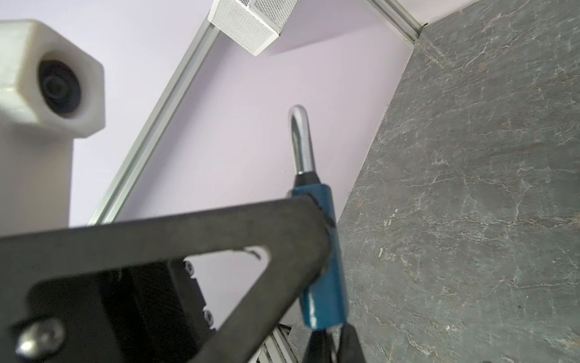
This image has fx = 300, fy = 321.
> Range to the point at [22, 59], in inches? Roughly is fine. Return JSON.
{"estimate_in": 4}
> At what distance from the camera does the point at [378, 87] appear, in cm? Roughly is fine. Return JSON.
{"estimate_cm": 71}
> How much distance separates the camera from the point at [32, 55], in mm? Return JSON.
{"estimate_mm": 106}
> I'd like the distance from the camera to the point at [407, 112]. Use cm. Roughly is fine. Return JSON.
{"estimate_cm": 57}
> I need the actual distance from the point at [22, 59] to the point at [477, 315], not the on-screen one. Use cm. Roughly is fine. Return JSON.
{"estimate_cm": 38}
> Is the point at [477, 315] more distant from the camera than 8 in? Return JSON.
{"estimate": true}
